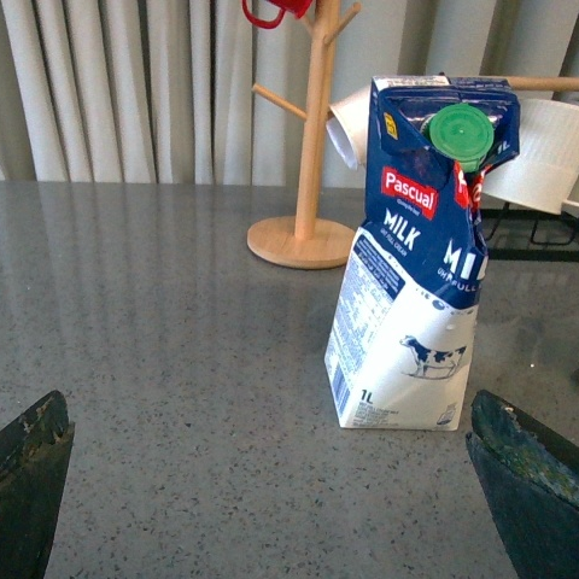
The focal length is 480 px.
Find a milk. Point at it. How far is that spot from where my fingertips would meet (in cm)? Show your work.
Where the fingertips would meet: pixel (260, 398), depth: about 10.2 cm
Milk: pixel (417, 253), depth: about 24.4 cm
Ahead = object depth - fingertip depth = 24.4 - 10.2 = 14.2 cm
Right of the fingertips: about 9.3 cm
Down from the fingertips: about -4.3 cm
Total distance = sqrt(ahead^2 + right^2 + down^2) = sqrt(14.2^2 + 9.3^2 + (-4.3)^2) = 17.5 cm
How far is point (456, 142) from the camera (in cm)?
21.9
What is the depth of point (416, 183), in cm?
23.7
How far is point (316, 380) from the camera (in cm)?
33.9
